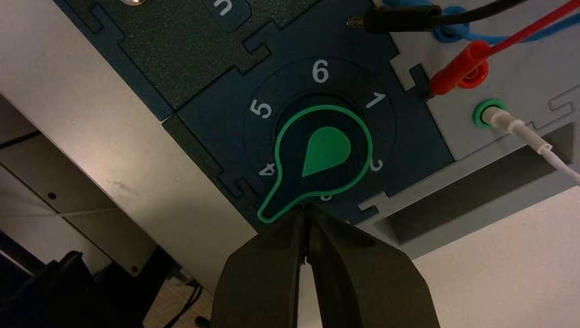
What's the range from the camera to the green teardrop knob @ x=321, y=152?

It's roughly 4.8 in from the lens.

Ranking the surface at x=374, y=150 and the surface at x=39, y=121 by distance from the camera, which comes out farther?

The surface at x=39, y=121 is the farther one.

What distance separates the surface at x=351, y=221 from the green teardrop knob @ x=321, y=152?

It comes to 2.3 in.

